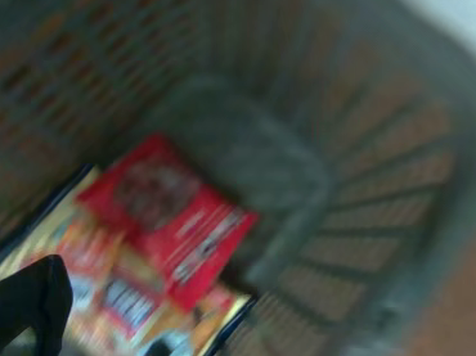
end effector lateral offset to the red packet near [151, 198] (centimetres; use signs: + is left): +12.9
lateral correction for the basket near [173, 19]: left
fingertips to the basket along approach axis (centimetres): 30.9
the red packet near [151, 198] distance from viewpoint (centimetres): 41.9
